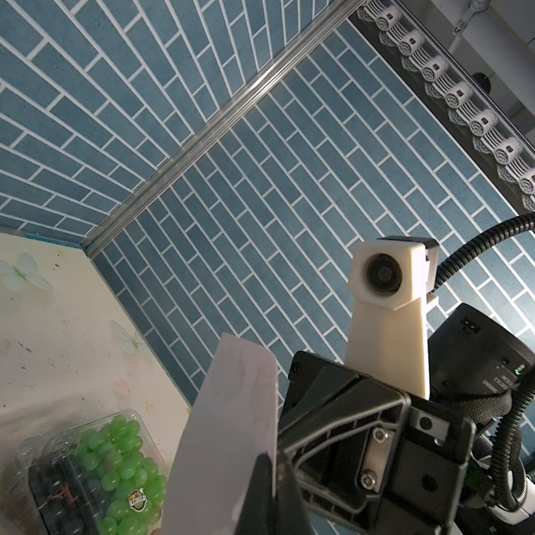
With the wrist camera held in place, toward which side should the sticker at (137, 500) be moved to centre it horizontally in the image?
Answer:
right
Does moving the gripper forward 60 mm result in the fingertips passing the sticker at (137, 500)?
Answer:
nope
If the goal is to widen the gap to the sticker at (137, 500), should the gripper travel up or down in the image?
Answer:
up
